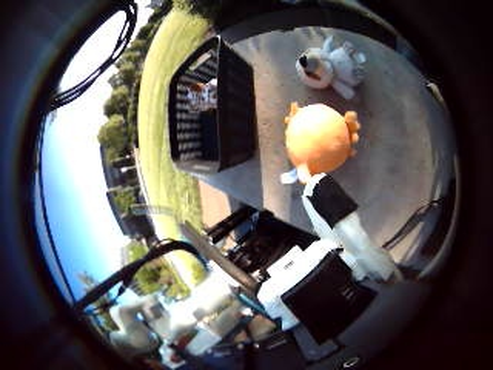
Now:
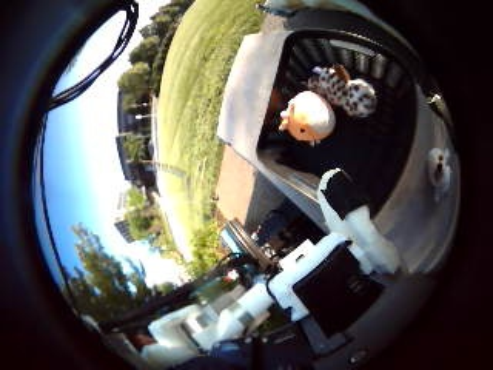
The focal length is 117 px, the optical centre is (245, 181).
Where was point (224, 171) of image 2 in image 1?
[204, 199]
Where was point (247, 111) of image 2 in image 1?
hidden
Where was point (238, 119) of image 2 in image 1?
hidden
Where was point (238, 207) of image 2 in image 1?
hidden
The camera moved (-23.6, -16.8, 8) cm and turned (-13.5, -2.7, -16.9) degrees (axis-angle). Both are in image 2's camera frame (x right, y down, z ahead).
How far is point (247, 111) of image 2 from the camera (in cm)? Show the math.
Match in image 1: hidden, so can't triangulate
Depth: about 45.1 cm
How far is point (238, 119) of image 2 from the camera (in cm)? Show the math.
Match in image 1: hidden, so can't triangulate
Depth: about 50.3 cm
